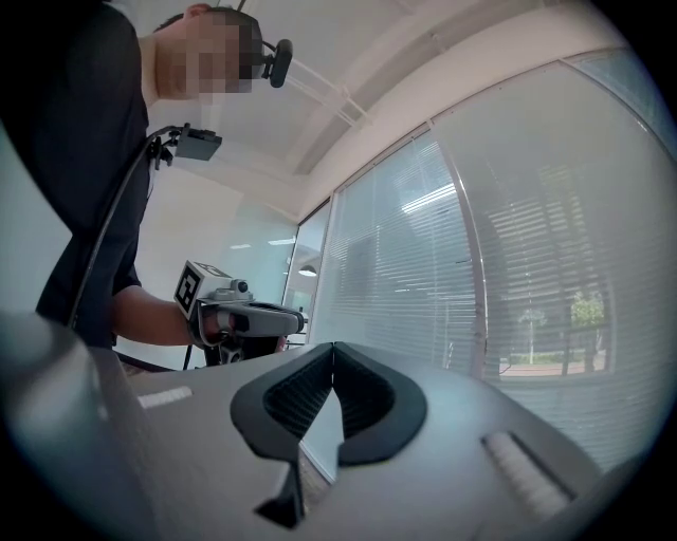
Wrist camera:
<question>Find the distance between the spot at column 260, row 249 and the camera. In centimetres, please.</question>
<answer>About 169.9 centimetres</answer>
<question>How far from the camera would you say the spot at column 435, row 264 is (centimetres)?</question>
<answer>About 56.7 centimetres</answer>
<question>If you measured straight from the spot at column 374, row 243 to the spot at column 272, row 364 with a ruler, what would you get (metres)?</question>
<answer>About 0.853 metres</answer>
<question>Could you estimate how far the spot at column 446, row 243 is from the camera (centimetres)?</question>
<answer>About 54.1 centimetres</answer>
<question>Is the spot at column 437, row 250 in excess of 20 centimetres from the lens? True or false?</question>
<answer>True</answer>
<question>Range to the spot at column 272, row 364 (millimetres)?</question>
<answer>About 75 millimetres</answer>
